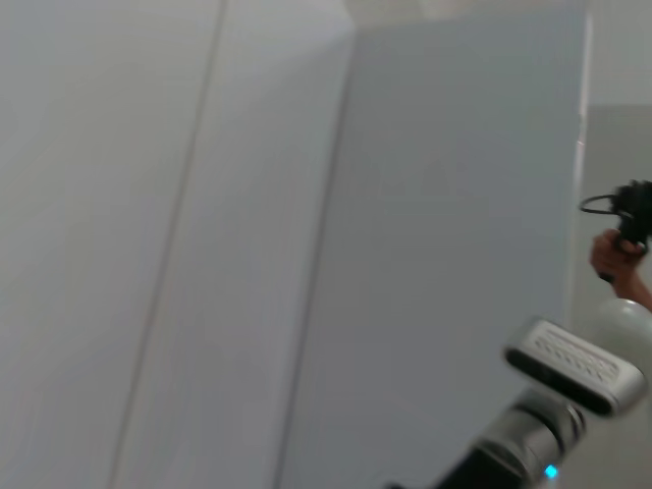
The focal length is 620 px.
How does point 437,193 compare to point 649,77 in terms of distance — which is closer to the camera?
point 437,193

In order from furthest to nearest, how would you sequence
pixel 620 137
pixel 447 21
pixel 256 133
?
pixel 620 137, pixel 447 21, pixel 256 133

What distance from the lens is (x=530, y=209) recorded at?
3.002ft

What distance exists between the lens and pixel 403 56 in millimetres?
1083

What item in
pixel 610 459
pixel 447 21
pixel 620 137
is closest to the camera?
pixel 447 21

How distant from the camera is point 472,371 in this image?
88.0 centimetres

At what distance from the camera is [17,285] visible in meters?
0.485

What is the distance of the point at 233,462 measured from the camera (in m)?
0.824

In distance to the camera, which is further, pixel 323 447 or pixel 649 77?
pixel 649 77

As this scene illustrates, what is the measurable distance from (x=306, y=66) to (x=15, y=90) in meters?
0.554

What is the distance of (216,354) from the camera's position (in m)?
0.766

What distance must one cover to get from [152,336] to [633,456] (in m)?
1.511

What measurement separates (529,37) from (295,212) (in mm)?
468

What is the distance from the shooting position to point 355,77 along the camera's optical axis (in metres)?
1.109

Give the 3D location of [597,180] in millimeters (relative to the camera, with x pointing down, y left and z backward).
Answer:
(-208, -851, -1920)

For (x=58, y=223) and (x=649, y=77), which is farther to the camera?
(x=649, y=77)

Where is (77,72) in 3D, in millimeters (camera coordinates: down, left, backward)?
(-149, 205, -532)

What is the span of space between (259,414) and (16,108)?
0.548 m

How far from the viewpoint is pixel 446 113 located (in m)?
1.015

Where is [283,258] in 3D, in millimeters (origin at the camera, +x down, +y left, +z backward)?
(15, 54, -924)

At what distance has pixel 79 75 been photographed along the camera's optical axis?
533 mm

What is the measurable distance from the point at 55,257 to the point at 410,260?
0.571 m

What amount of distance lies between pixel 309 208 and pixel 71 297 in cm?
51.4
